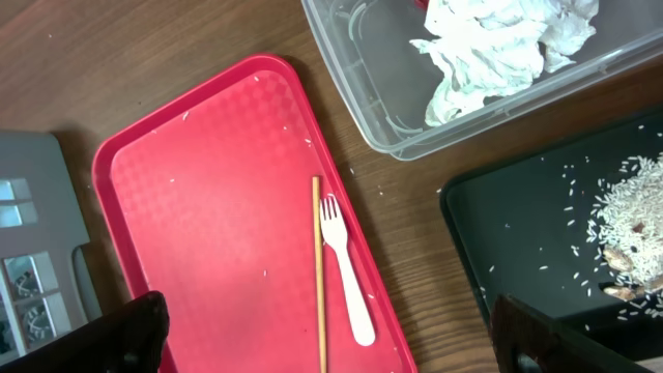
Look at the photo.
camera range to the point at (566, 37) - 0.285 m.
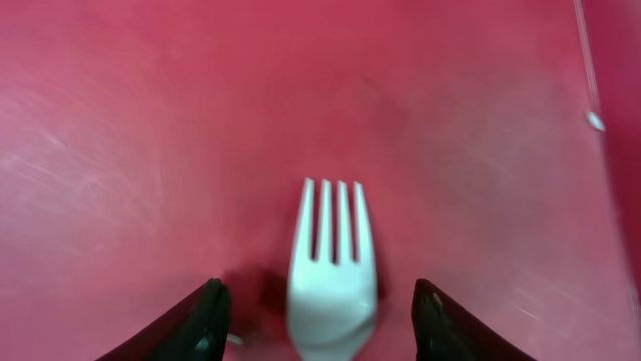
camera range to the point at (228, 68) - 0.095 m.
